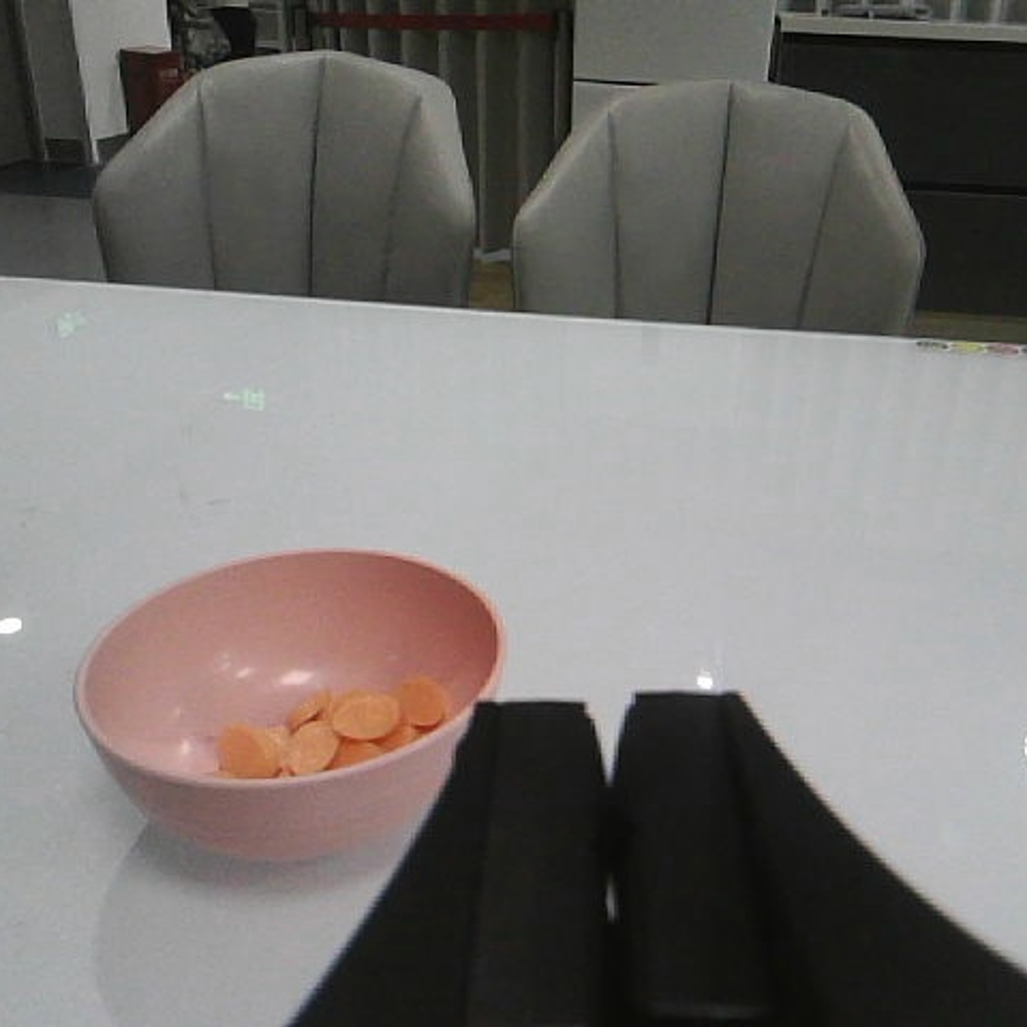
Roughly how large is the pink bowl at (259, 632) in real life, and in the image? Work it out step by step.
True span ≈ 12.6 cm
Edges: (112, 772), (499, 623)
Span in pixels = √((499 − 112)² + (772 − 623)²) = 415 px
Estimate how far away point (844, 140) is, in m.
1.195
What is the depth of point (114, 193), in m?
1.238
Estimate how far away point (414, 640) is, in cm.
39.8
